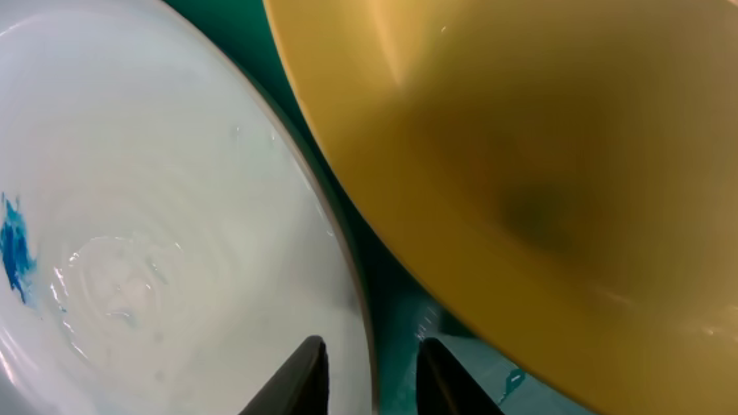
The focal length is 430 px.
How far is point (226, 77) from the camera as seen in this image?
0.331 ft

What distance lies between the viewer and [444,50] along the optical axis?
0.289ft

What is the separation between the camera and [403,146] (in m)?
0.091

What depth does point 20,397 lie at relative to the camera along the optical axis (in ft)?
0.512

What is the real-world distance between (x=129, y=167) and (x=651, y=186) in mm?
129

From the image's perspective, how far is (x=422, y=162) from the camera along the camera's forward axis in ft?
0.303

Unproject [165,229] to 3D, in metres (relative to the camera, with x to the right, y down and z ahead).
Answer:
(-0.058, 0.006, 0.122)

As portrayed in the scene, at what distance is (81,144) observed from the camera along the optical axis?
0.124 m

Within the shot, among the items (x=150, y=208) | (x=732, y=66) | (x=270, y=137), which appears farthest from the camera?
(x=150, y=208)

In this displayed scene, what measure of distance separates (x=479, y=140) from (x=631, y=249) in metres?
0.038

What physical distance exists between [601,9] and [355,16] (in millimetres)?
46

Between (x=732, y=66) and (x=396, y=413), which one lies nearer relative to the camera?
(x=732, y=66)

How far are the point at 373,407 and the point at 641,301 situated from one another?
69mm

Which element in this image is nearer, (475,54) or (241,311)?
(475,54)

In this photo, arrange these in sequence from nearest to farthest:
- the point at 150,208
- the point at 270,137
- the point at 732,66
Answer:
the point at 732,66 → the point at 270,137 → the point at 150,208

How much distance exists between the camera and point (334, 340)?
0.111 metres

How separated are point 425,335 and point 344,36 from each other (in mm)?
73

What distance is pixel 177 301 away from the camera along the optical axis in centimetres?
12.7

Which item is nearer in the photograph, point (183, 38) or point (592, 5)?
point (592, 5)

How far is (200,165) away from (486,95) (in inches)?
2.90

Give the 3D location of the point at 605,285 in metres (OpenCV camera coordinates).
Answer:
(0.049, 0.016, 0.088)

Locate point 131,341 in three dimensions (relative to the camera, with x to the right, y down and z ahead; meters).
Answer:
(-0.077, 0.043, 0.138)

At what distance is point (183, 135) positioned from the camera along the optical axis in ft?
0.365
